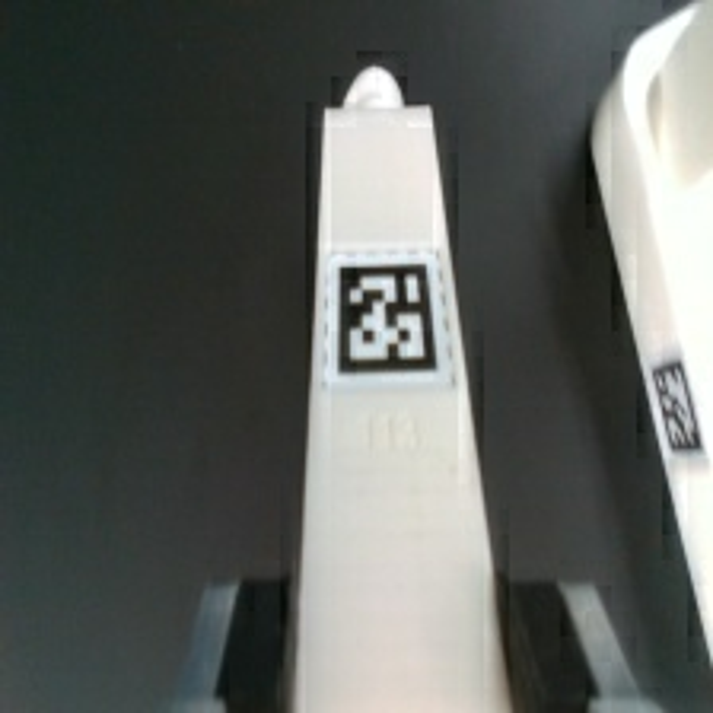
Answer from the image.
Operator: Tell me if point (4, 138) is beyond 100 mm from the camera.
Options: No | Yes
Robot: Yes
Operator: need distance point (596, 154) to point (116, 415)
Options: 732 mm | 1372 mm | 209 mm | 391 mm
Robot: 209 mm
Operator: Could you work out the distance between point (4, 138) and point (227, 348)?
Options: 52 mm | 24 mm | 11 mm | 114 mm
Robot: 114 mm
